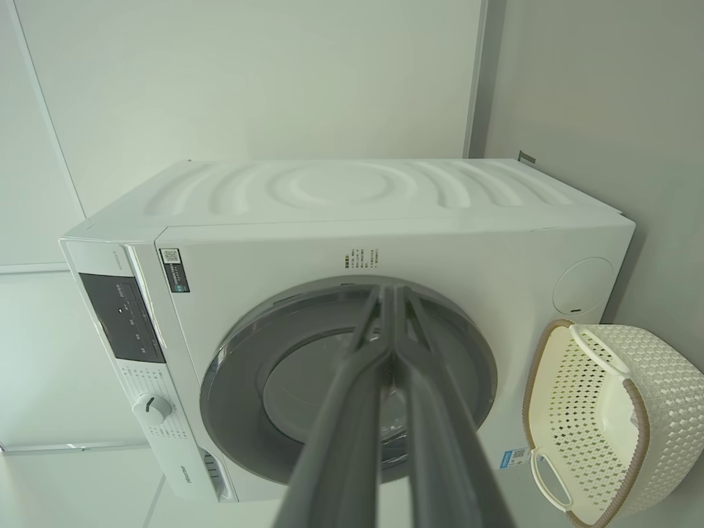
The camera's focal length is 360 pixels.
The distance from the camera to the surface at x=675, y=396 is 382 mm.
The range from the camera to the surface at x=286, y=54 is 866 mm.
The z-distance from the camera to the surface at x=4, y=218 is 970 mm.
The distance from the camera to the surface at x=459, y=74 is 907 mm.
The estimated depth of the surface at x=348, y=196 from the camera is 581 mm.
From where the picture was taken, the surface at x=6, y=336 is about 1111 mm away.
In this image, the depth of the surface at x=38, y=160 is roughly 920 mm.
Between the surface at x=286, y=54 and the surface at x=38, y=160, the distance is 674 mm.
